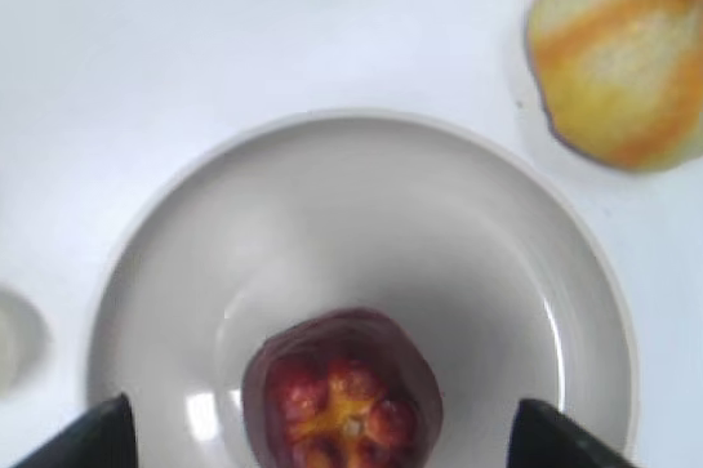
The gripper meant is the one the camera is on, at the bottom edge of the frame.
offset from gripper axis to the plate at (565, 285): right 4.1 inches, down 0.9 inches
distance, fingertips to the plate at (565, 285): 7.2 inches
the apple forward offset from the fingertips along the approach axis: 2.2 inches
